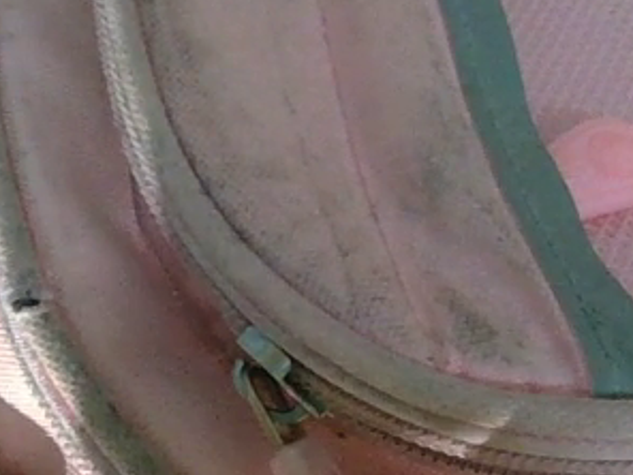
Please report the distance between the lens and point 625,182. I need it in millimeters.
128 millimeters
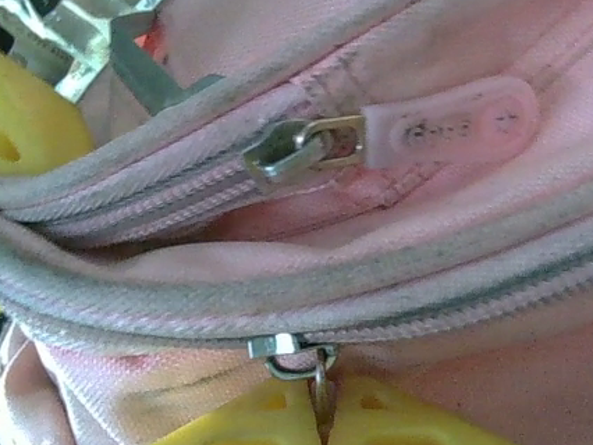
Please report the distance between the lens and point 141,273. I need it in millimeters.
79 millimeters
